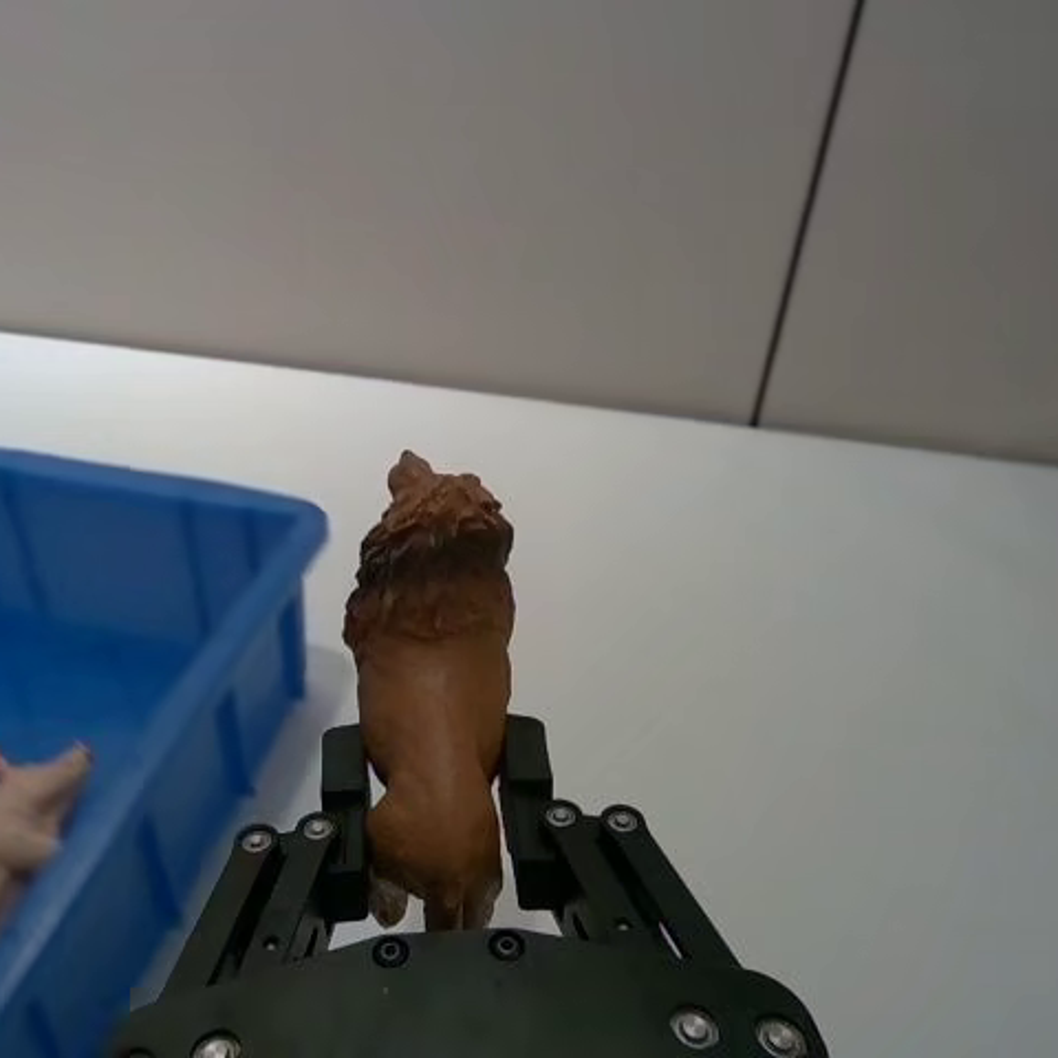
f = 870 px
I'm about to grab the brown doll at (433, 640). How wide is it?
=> 0.029 m.
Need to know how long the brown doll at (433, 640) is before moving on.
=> 0.079 m.
